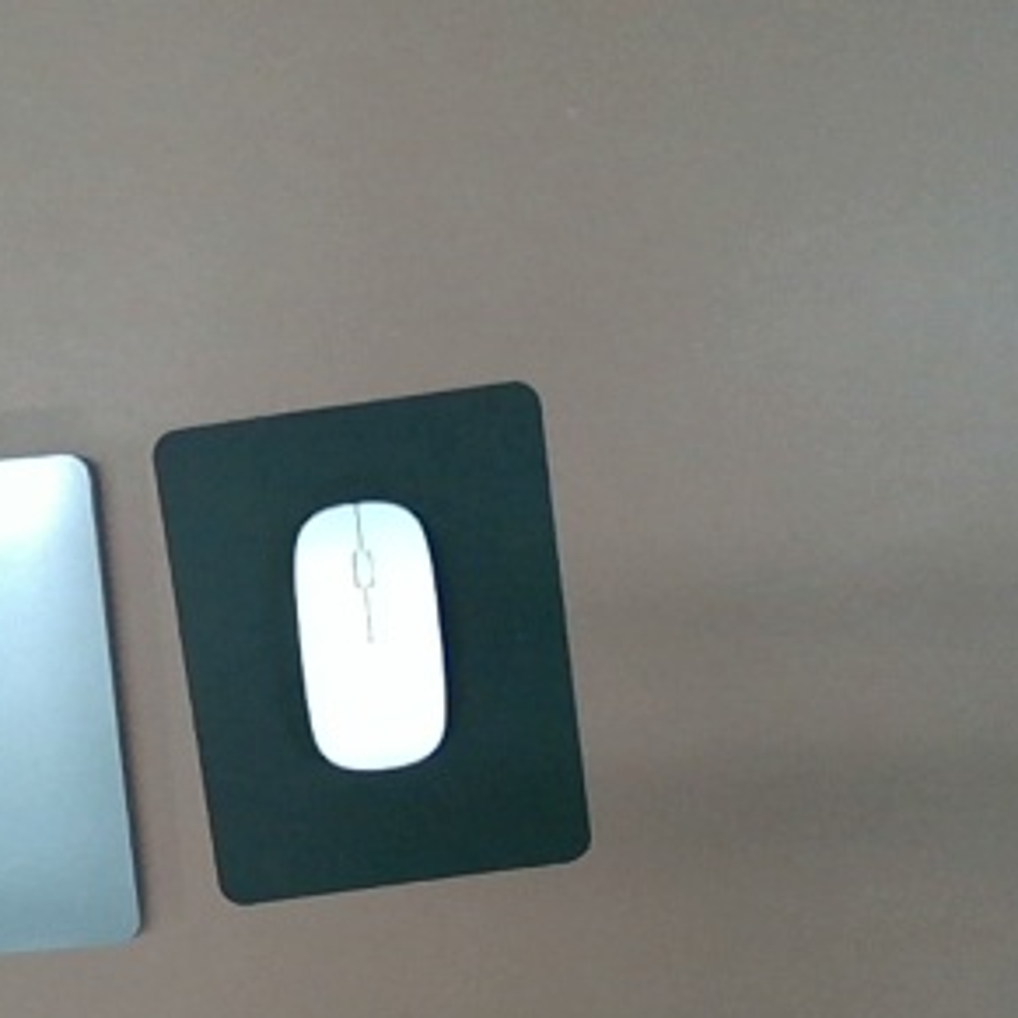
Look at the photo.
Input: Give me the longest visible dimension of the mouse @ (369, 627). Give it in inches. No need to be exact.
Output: That's around 4 in.
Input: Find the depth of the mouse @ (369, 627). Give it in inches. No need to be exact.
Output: It's roughly 22 in from the lens.
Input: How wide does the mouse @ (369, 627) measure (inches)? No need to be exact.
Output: Best guess: 2 in.
